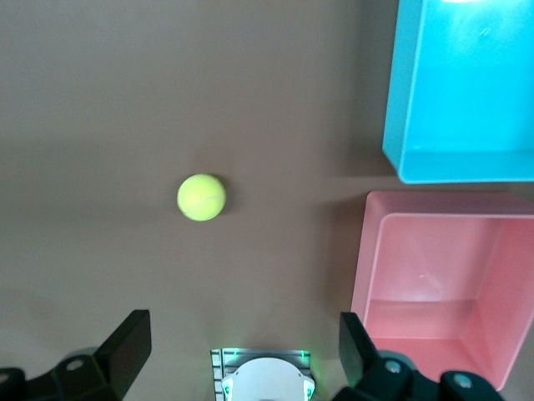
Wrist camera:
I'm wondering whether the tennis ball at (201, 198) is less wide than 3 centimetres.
nope

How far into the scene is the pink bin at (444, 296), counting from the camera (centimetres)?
56.8 centimetres

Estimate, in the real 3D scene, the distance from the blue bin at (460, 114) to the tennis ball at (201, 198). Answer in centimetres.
38.0 centimetres

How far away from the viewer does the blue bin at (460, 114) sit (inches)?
17.7 inches

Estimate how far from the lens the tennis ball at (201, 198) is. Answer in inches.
17.4 inches

